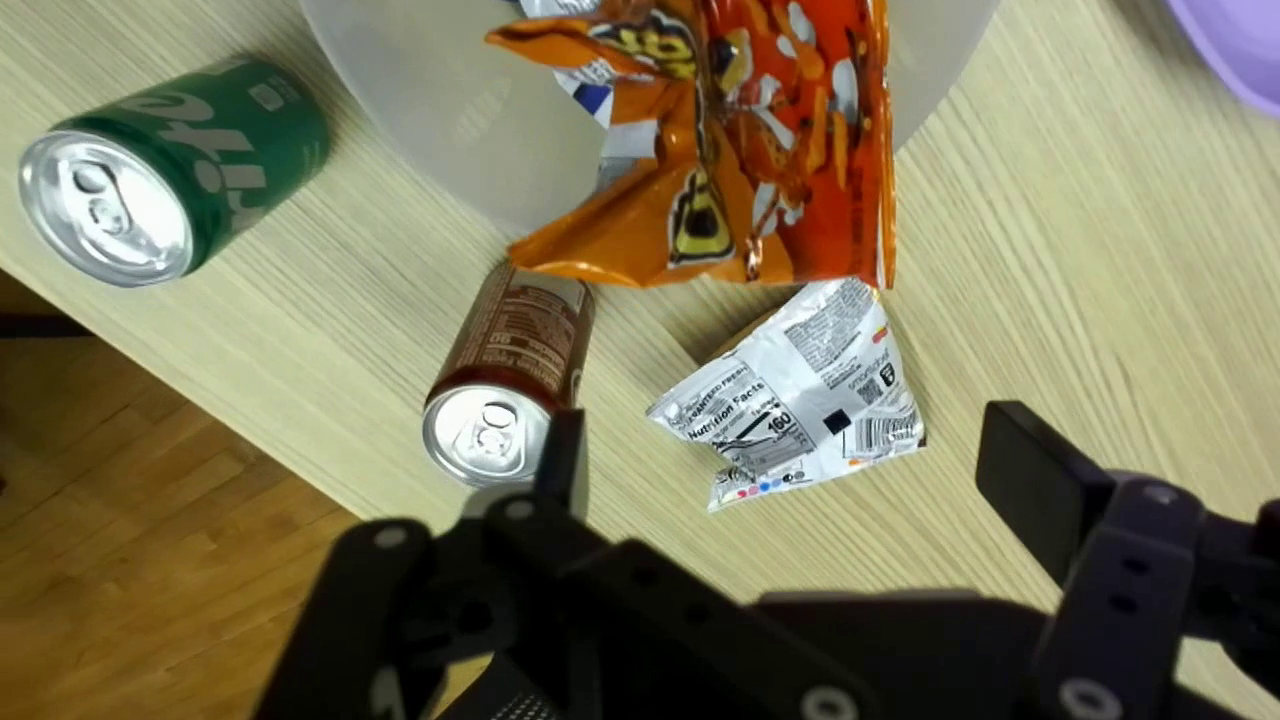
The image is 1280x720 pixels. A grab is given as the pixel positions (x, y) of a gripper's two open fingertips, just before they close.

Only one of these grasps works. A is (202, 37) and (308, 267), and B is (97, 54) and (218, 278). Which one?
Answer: B

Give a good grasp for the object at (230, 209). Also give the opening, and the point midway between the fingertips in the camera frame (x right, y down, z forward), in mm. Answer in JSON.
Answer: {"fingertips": [[72, 73], [247, 267]], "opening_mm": 78, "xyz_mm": [-167, -61, 254]}

